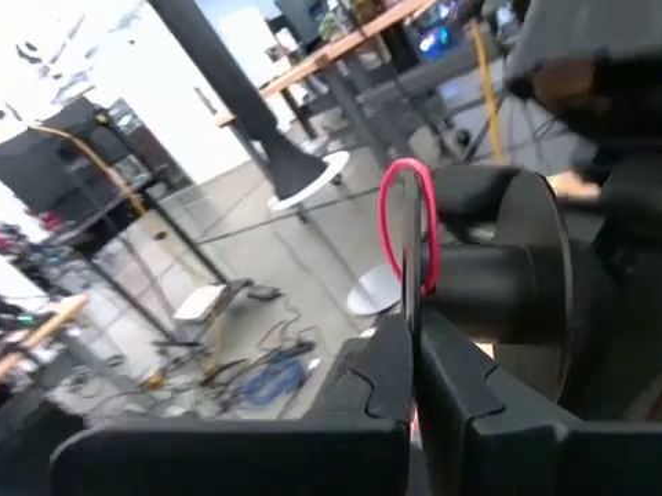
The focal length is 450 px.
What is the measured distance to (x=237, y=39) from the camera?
4152mm

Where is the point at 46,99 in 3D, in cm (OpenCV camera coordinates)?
(-301.9, -158.0, 504.1)

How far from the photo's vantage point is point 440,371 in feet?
0.241

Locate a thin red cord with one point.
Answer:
(407, 226)

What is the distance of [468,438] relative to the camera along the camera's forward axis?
6.1 cm

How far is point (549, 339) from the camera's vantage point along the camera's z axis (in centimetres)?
11.2

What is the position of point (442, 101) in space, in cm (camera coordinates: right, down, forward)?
(63.8, -84.0, 251.2)

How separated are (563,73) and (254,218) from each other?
4.164 metres

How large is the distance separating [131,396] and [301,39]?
9.150 feet

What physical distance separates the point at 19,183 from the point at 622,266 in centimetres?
258.5

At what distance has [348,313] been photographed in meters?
2.119

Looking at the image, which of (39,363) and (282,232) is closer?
(39,363)

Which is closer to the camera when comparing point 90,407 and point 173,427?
point 173,427

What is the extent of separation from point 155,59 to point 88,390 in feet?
13.316

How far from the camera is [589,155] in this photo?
0.438ft

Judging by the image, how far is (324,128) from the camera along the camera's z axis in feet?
11.681

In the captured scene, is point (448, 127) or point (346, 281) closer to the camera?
point (346, 281)

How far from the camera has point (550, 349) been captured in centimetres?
11.0
